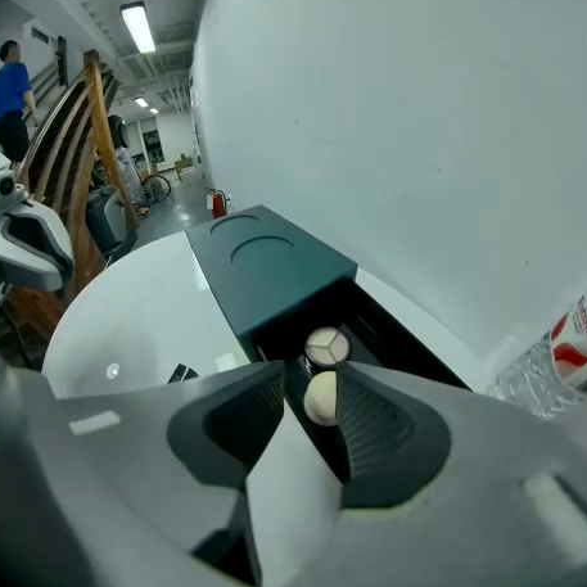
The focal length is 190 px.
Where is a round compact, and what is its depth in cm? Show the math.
Location: (328, 350)
Endpoints: (308, 356), (346, 337)
Size in the image = √((346 − 308)² + (356 − 337)²) = 42 px
Real size ≈ 4.4 cm
Distance from the camera = focal length × real size / size in the image = 190 × 4.4 / 42 = 19.9 cm
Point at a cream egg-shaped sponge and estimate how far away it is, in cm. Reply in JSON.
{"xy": [321, 398], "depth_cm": 13.1}
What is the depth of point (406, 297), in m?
0.271
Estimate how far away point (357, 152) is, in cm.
25.7
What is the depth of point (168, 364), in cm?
18.9
